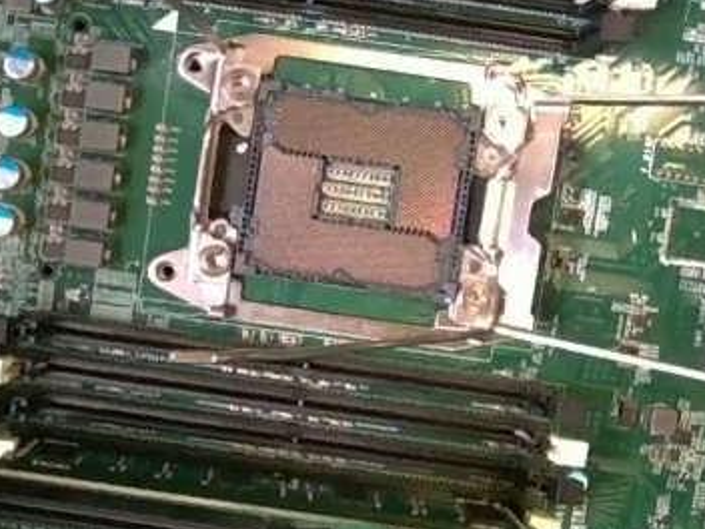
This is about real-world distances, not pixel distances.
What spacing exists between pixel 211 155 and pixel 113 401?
0.071 meters

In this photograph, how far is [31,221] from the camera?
0.669 feet

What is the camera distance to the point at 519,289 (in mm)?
208

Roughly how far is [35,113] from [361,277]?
0.322 ft

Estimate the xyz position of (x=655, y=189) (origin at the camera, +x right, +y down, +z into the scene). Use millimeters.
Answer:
(80, -20, 224)

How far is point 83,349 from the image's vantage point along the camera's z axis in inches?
8.16

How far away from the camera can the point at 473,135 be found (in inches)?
8.43

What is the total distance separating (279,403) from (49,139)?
94 mm

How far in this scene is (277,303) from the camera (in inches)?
8.36

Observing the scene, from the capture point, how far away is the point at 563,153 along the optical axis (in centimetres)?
21.9

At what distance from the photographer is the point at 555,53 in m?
0.218

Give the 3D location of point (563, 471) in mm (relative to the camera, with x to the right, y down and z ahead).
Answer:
(53, 53, 211)

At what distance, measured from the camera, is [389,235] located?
0.213m

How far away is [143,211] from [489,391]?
10.4 cm

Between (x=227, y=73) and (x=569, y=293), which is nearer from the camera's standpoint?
(x=227, y=73)

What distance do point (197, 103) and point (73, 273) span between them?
0.057 m

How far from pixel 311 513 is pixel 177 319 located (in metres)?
0.062

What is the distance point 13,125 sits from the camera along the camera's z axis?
19.4cm

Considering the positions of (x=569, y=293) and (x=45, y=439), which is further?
(x=569, y=293)

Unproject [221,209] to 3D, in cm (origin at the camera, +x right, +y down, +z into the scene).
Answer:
(-3.5, -1.5, 20.9)
